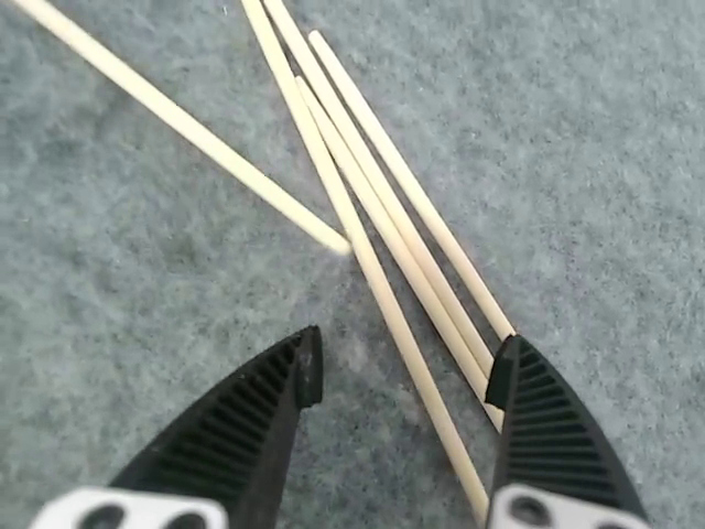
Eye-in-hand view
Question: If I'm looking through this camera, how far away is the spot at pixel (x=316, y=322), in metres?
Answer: 0.152

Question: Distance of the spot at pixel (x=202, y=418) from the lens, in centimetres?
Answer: 9.2

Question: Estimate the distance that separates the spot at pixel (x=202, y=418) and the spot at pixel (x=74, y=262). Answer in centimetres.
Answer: 6.9

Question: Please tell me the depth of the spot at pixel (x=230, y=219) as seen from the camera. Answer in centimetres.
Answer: 15.0

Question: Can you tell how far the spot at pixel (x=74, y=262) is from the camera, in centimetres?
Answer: 13.4

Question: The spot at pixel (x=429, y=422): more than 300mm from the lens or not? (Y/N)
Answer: N

